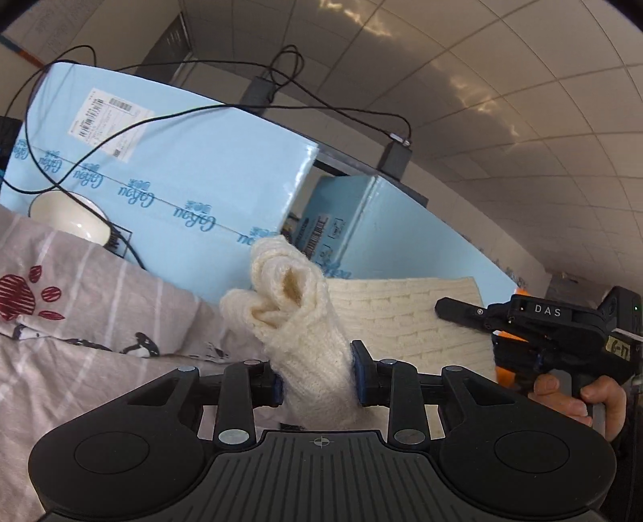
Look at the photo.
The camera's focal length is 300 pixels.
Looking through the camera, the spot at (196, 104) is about 30 cm away.
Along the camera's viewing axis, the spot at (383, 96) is 275 cm out.
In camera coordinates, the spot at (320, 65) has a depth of 259 cm.
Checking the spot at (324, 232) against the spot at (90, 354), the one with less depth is the spot at (90, 354).
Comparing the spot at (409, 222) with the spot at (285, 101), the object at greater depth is the spot at (285, 101).
